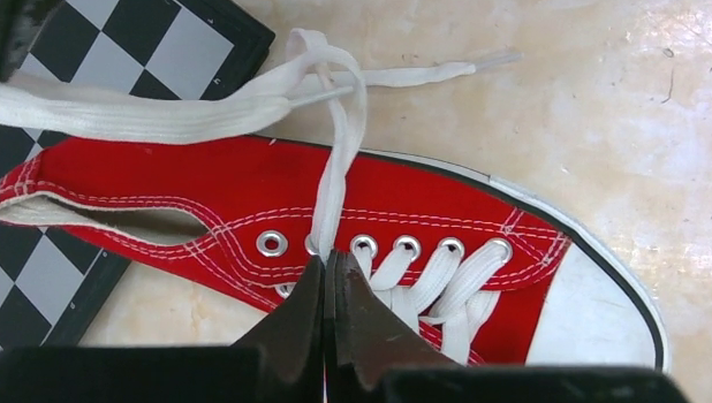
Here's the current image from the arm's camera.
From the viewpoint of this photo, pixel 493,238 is 0.179 m away.
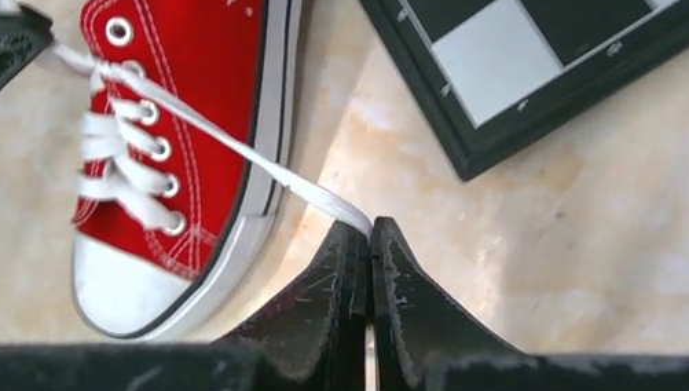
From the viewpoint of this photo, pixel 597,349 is 0.213 m away.
